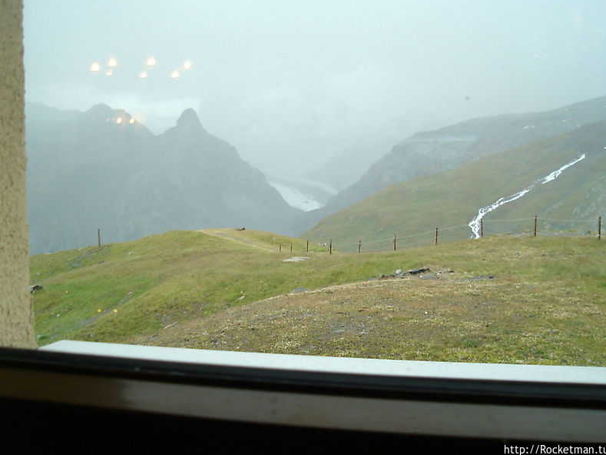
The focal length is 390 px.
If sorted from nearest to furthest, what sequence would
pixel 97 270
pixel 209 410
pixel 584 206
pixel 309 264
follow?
1. pixel 209 410
2. pixel 309 264
3. pixel 97 270
4. pixel 584 206

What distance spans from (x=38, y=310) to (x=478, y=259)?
63.3 ft

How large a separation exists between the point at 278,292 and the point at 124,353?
1420 cm

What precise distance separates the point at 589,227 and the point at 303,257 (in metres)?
53.0

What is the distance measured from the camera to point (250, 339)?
699 centimetres

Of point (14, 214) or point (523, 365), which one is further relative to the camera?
point (14, 214)

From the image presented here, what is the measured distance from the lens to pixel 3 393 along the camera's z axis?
114 centimetres

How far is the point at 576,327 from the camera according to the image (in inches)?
264

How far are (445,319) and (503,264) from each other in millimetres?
7847

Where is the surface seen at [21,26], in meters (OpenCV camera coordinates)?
(-1.02, -0.73, 1.42)

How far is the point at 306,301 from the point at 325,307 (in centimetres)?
134

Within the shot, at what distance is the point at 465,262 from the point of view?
14225 millimetres

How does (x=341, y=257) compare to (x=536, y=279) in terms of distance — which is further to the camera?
(x=341, y=257)

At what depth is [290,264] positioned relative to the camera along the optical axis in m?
19.5

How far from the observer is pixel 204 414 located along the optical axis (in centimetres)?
103

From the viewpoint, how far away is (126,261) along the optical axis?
92.7ft

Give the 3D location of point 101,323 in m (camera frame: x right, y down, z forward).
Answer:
(-7.17, 3.40, 13.93)

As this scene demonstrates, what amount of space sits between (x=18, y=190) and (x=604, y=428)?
1.89 m

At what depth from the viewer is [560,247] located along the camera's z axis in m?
16.1

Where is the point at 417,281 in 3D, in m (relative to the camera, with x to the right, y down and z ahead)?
(3.44, 1.63, 11.64)

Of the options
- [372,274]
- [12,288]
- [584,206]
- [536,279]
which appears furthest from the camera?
[584,206]

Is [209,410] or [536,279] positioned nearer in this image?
[209,410]

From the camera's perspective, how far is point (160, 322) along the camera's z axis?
42.5 ft
